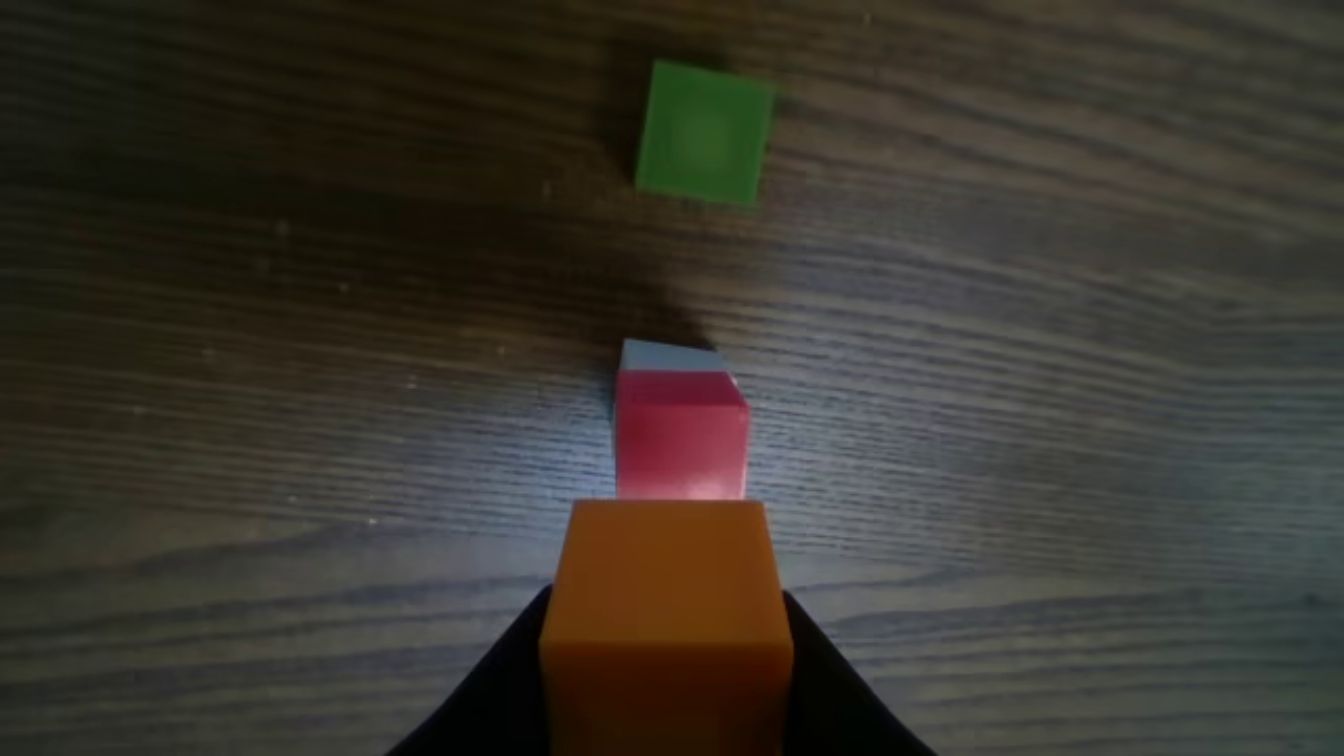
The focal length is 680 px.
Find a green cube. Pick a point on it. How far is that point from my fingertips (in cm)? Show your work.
Where the fingertips would meet: at (658, 631), depth ≈ 9.6 cm
Green cube: at (704, 129), depth ≈ 14.3 cm
Forward = object depth − fingertip depth = 14.3 − 9.6 = 4.7 cm
Right of the fingertips ≈ 1.0 cm
Down from the fingertips ≈ -8.8 cm
Distance = √(forward² + right² + down²) = √(4.7² + 1.0² + (-8.8)²) = 10.0 cm
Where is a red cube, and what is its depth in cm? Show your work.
Pixel: (683, 446)
Edges: (616, 434), (746, 434)
Apparent size = 746 − 616 = 130 px
Actual size ≈ 2.6 cm
Distance = focal length × actual size / apparent size = 680 × 2.6 / 130 = 13.6 cm
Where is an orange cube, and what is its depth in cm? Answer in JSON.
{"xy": [670, 616], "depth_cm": 7.2}
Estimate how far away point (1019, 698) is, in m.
0.223
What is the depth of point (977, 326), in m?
0.187
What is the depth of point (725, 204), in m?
0.173
